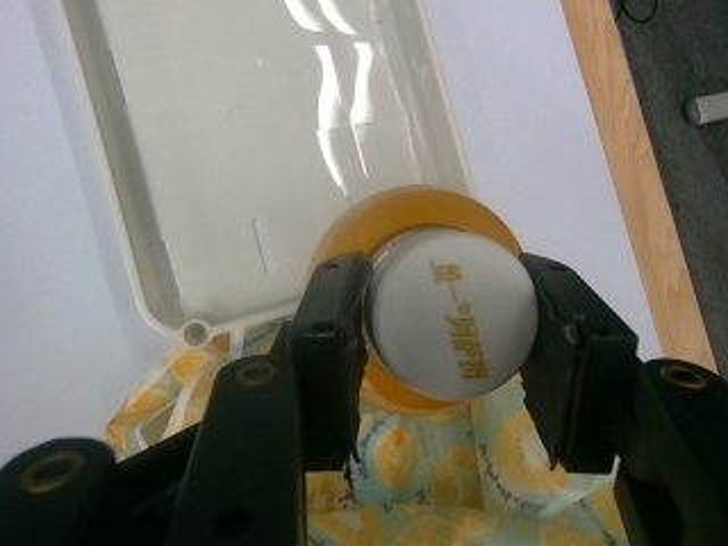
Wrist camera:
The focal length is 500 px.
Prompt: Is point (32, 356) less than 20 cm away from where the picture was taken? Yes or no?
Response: No.

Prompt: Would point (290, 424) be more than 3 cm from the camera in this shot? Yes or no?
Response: Yes.

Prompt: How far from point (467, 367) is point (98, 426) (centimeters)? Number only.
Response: 26.7

